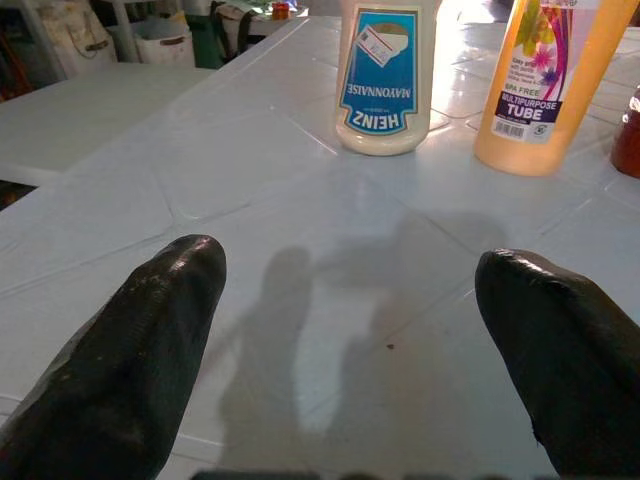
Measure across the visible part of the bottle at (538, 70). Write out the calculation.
Physical size ~ 5.3 cm
Opposite edges: (501, 53), (591, 96)
Size in the image = sqrt((591 - 501)**2 + (96 - 53)**2) = 100 px
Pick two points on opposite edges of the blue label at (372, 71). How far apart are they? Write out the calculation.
Physical size ~ 4.0 cm
Opposite edges: (346, 70), (416, 73)
Size in the image = sqrt((416 - 346)**2 + (73 - 70)**2) = 70 px
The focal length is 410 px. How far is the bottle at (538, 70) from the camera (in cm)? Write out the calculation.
Depth = focal length * physical size / size in the image = 410 * 5.3 / 100 = 21.7 cm
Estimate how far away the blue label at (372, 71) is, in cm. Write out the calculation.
Depth = focal length * physical size / size in the image = 410 * 4.0 / 70 = 23.4 cm
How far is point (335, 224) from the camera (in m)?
0.207
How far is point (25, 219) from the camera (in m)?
0.206
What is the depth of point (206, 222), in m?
0.206
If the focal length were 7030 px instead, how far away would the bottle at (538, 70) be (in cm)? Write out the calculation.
Depth = focal length * physical size / size in the image = 7030 * 5.3 / 100 = 372.6 cm
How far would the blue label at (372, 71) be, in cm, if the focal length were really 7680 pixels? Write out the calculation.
Depth = focal length * physical size / size in the image = 7680 * 4.0 / 70 = 438.9 cm
